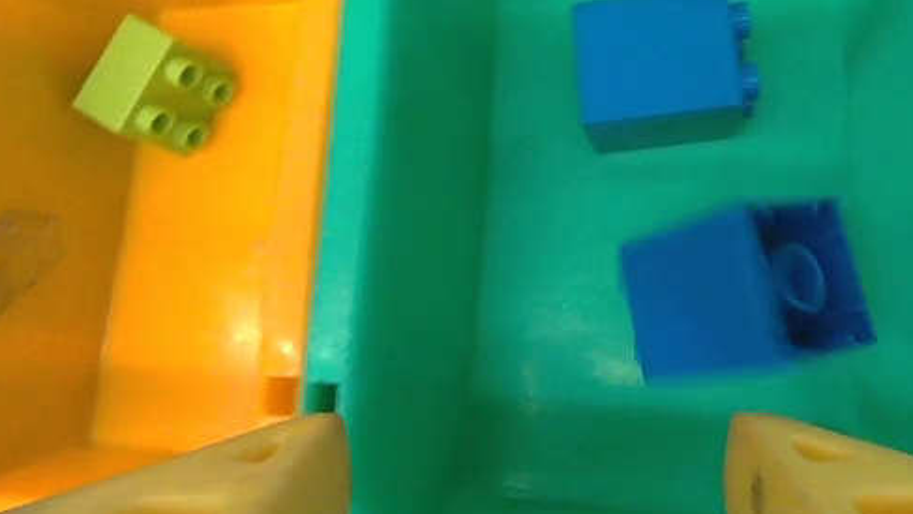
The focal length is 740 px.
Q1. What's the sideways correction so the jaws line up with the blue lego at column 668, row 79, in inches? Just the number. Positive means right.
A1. 1.2

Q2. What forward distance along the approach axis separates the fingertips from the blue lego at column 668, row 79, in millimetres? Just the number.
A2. 97

